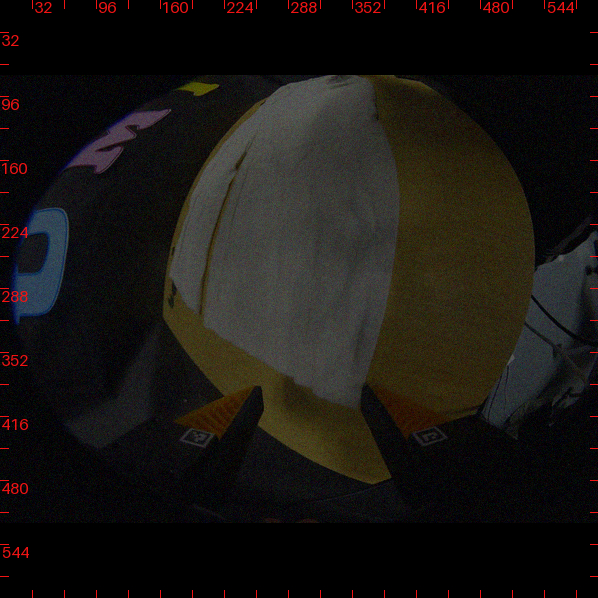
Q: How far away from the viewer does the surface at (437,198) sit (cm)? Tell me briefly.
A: I'd estimate 10.2 cm.
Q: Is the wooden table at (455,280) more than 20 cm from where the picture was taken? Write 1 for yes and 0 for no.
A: 0
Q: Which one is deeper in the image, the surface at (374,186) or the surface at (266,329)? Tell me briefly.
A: The surface at (266,329) is deeper.
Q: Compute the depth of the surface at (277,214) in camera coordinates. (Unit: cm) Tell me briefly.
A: Roughly 21.4 cm from the viewpoint.
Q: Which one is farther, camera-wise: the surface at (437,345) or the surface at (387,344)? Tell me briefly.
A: The surface at (387,344) is the farther one.
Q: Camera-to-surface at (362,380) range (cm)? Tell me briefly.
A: Roughly 14.0 cm from the viewpoint.
